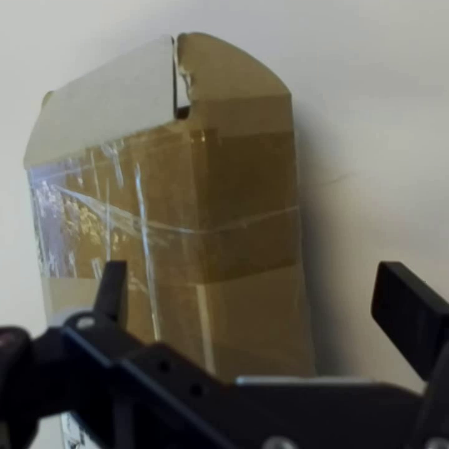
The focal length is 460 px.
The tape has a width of 5.9 cm.
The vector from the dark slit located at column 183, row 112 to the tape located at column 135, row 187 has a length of 3.4 cm.
